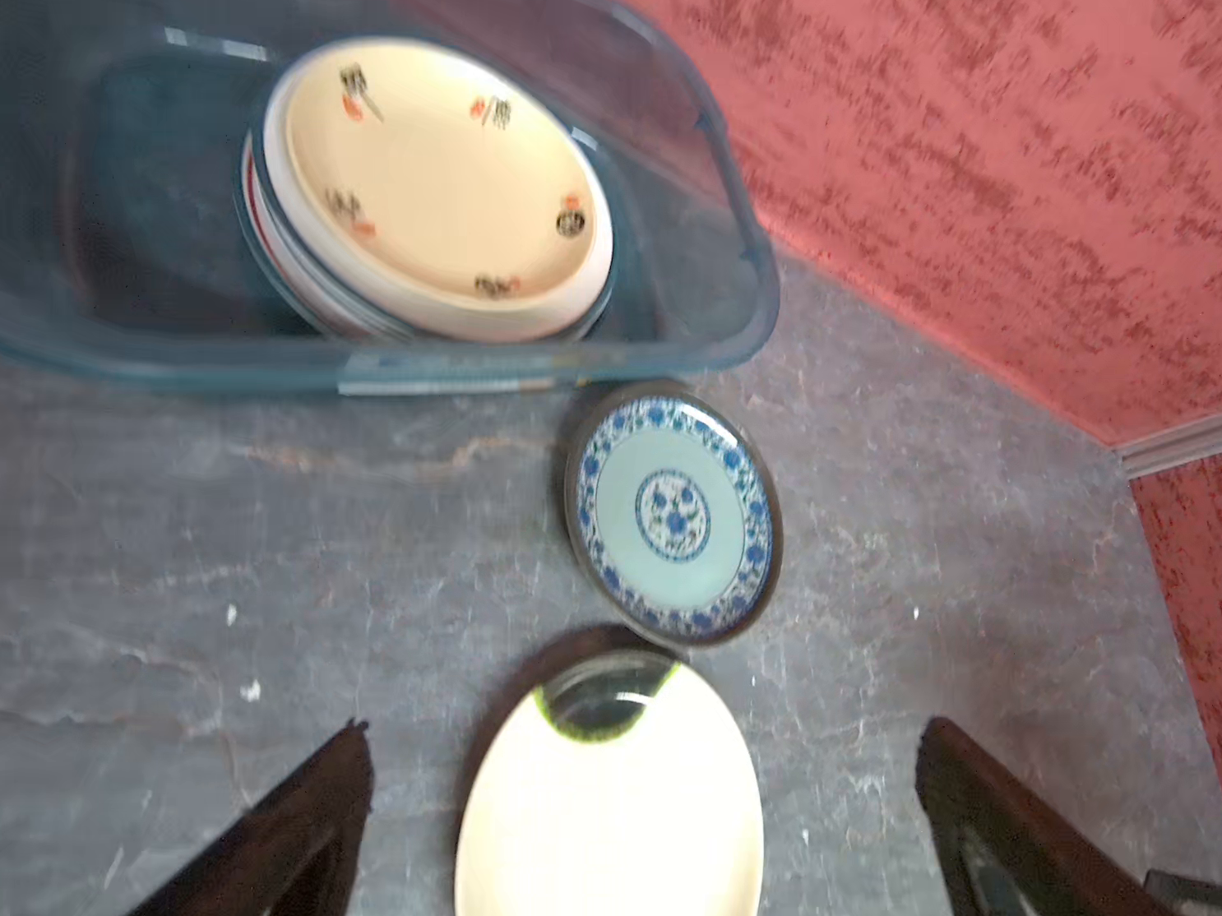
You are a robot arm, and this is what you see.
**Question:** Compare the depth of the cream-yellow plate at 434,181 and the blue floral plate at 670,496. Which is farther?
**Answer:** blue floral plate

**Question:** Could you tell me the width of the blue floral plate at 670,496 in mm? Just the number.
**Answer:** 149

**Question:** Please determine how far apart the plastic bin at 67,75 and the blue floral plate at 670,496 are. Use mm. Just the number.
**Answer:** 353

